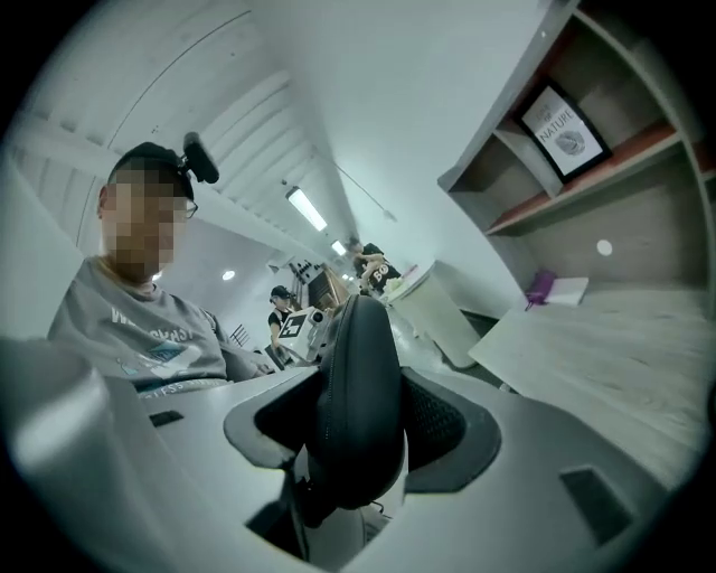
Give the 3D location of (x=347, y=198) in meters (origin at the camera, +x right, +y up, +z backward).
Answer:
(-0.150, 1.317, -2.364)

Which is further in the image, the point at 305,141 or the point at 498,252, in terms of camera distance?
the point at 305,141

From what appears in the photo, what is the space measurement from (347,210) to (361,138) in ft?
7.051

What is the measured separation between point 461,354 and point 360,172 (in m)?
1.682

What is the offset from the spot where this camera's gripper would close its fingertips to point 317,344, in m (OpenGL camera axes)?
(-0.058, -0.040, -0.154)

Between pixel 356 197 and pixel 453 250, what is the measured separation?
1.453 meters

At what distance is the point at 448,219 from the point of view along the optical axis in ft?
2.856

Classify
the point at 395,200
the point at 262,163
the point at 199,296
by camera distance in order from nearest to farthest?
the point at 395,200 → the point at 262,163 → the point at 199,296

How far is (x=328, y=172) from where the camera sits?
2060 mm

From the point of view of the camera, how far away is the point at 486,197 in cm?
50.9

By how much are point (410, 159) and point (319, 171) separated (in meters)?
1.876

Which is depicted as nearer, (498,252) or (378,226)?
(498,252)

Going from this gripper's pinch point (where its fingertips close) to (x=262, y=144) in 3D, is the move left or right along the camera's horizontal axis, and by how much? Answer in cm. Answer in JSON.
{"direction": "left", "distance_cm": 92.9}

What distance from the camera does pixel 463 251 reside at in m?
0.950

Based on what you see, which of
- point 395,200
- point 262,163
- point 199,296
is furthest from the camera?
point 199,296

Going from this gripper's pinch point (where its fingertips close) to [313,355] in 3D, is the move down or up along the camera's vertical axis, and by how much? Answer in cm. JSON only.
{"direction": "down", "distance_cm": 5.6}

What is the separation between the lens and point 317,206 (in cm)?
275.9

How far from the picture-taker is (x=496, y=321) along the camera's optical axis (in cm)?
109.3

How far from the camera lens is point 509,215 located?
1.371ft

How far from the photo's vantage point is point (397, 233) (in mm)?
1764

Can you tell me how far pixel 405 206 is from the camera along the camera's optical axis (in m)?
1.175

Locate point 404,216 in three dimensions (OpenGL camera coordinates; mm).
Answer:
(393, 585, -1326)

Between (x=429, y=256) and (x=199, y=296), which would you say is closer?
(x=429, y=256)

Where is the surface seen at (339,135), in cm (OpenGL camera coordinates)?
(-13.9, 117.5, -105.9)

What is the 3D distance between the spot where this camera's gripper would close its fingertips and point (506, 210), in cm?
74.7

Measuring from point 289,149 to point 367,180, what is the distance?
103.8 centimetres

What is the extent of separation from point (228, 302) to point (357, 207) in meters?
3.560
